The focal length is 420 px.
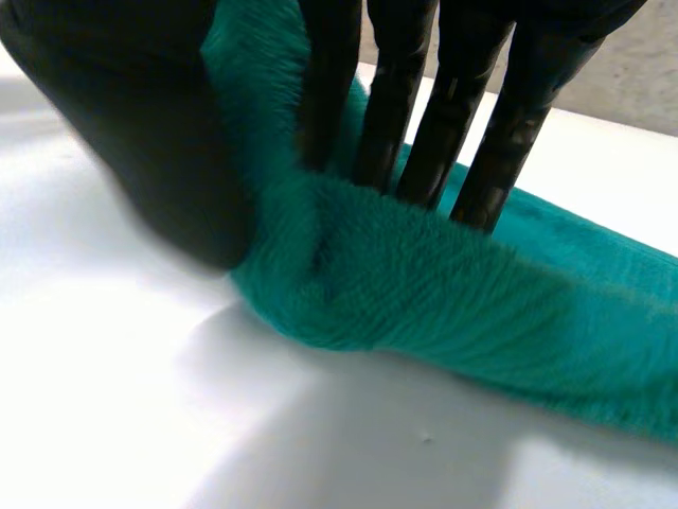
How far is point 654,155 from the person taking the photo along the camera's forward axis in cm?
46.2

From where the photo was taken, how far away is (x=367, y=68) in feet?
2.345

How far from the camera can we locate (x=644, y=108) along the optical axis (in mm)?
541

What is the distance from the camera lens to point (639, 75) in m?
0.533

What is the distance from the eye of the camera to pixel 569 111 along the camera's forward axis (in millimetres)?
572

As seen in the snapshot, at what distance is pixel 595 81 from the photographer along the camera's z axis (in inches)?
22.13

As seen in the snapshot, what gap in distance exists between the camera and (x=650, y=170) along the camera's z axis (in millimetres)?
430

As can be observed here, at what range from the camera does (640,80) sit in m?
0.534
